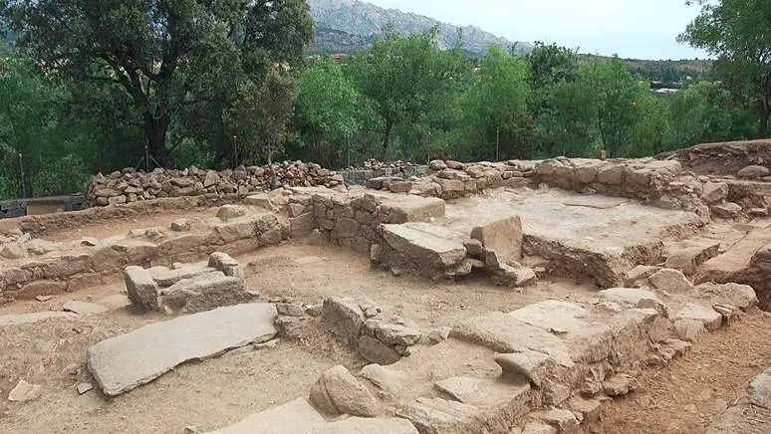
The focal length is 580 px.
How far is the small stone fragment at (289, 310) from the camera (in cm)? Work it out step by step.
Endpoints: (276, 309), (304, 310)
Real size ≈ 27.2 cm
Size in pixels = √((304 - 276)² + (310 - 309)²) = 28 px
Distance = focal length × real size / size in pixels = 580 × 27.2 / 28 = 563.4 cm
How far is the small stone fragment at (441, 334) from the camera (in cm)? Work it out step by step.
Endpoints: (428, 336), (451, 328)
Real size ≈ 21.1 cm
Size in pixels = √((451 - 428)² + (336 - 328)²) = 24 px
Distance = focal length × real size / size in pixels = 580 × 21.1 / 24 = 509.9 cm
